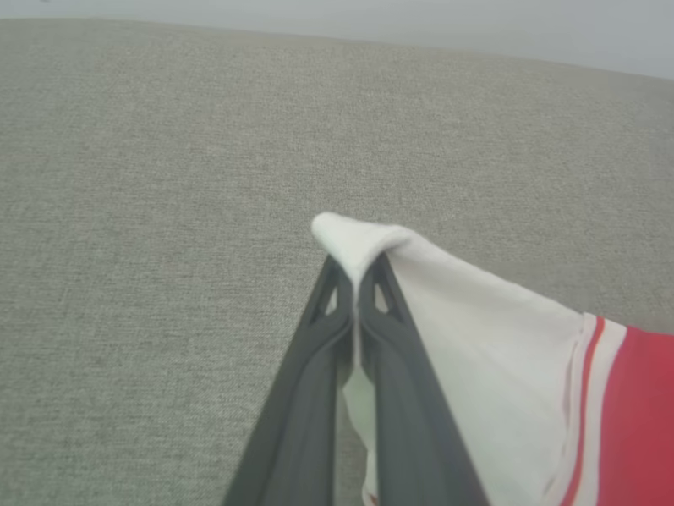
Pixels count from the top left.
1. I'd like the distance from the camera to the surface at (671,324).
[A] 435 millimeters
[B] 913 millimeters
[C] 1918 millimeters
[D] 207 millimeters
D
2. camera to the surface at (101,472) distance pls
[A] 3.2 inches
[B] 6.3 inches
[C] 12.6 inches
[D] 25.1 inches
B
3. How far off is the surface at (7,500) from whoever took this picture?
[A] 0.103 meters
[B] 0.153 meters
B
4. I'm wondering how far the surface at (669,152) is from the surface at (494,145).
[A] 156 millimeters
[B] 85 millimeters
A
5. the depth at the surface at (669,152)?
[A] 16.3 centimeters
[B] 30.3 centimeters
B
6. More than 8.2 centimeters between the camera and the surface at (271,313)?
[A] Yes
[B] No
A
